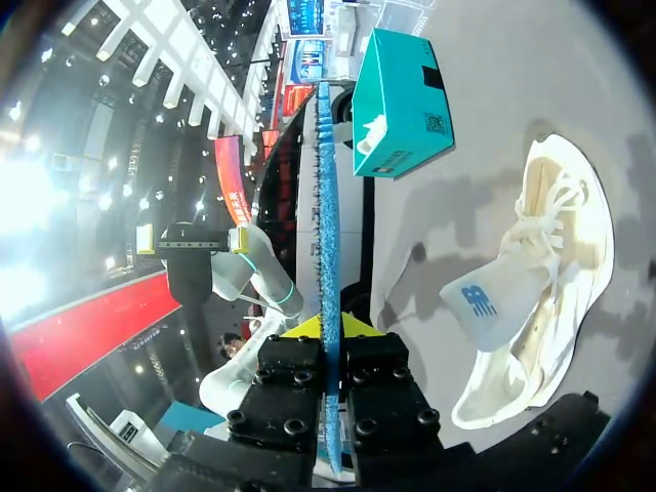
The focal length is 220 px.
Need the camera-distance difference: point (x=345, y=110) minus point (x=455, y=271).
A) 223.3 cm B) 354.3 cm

A

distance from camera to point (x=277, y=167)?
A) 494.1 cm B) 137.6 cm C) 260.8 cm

C

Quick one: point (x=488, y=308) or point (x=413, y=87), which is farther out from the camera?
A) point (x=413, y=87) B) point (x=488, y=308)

A

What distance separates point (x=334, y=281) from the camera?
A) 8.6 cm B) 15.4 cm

A

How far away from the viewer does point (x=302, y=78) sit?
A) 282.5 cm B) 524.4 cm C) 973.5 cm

B

